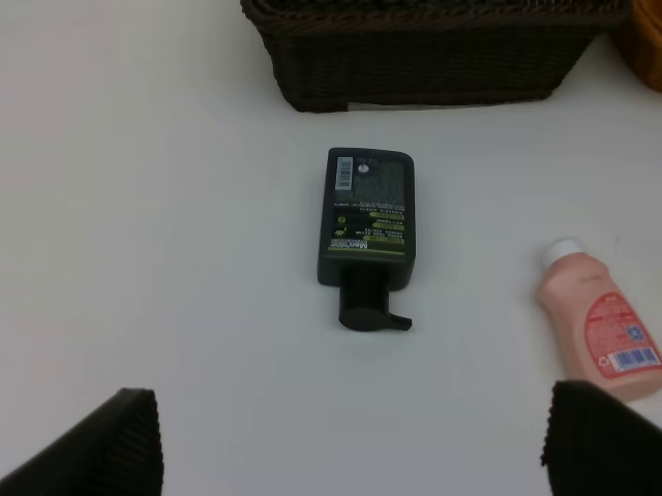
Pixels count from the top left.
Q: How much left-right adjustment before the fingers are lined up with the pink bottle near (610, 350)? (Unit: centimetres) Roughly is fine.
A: right by 16 centimetres
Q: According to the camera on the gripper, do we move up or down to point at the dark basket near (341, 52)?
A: up
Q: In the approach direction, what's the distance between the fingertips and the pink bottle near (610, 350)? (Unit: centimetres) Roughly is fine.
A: about 22 centimetres
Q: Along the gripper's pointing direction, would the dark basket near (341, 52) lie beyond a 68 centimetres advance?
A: no
